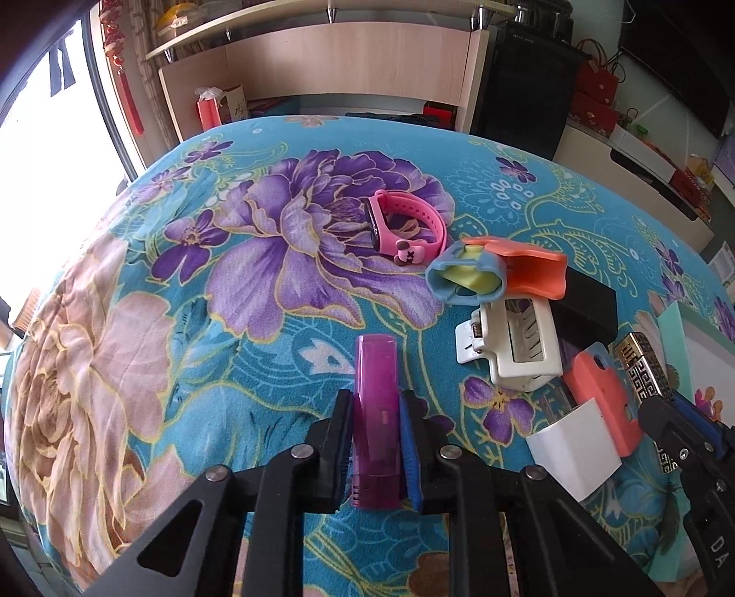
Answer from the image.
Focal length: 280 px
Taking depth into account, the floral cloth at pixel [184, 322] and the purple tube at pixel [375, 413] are 5.0 in apart.
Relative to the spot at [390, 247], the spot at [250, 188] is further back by 1.7 in.
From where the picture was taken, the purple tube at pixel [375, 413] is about 4.4 in away.
